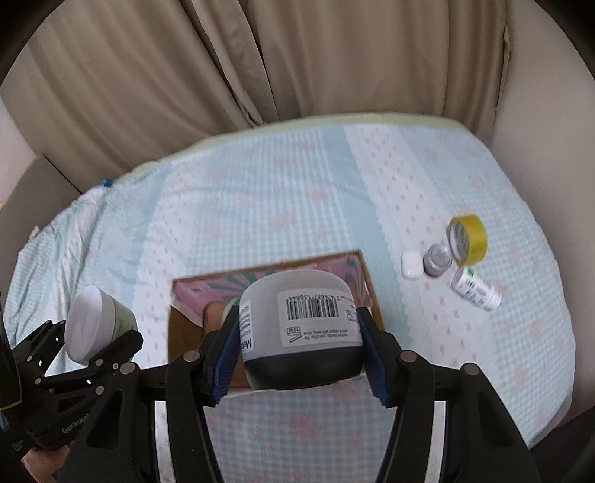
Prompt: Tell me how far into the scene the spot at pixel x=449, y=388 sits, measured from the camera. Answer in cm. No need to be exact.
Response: 6 centimetres

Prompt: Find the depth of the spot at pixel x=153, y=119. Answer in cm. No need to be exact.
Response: 61 centimetres

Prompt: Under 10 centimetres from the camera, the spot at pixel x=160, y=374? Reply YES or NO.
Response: YES

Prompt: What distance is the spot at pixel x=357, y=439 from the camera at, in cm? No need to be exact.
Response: 26 centimetres

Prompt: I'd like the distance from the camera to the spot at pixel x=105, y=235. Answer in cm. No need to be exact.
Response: 58 centimetres

